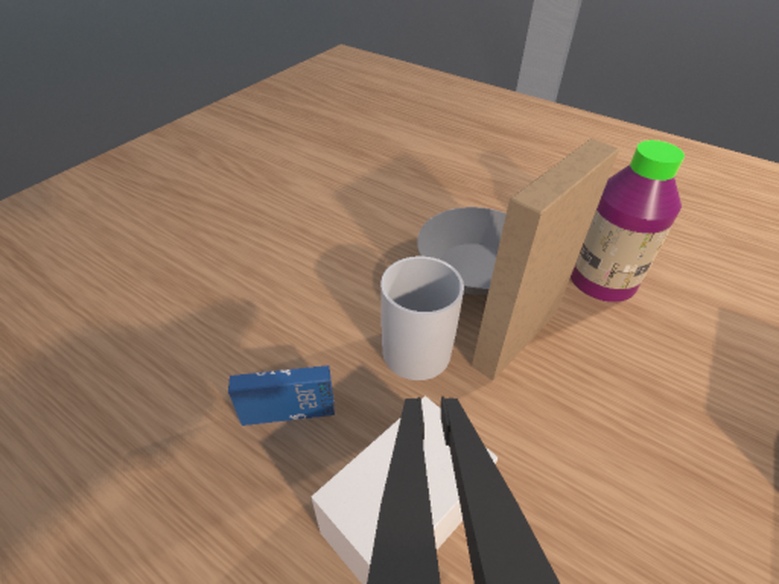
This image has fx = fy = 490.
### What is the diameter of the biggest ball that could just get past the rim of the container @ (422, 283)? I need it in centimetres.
4.8

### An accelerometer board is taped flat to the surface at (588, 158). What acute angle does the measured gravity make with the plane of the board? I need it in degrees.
90

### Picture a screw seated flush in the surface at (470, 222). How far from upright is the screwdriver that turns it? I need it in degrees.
53

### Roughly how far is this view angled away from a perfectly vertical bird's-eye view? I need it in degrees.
44

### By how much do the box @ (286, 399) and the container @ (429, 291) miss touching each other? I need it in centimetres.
4.5

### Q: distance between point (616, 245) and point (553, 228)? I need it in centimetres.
12.2

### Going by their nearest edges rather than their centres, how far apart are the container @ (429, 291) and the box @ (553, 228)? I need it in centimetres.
1.5

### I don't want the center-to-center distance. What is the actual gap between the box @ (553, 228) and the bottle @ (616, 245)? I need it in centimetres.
3.8

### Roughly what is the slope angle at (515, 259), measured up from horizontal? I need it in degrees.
90

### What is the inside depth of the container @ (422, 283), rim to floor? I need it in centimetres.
6.4

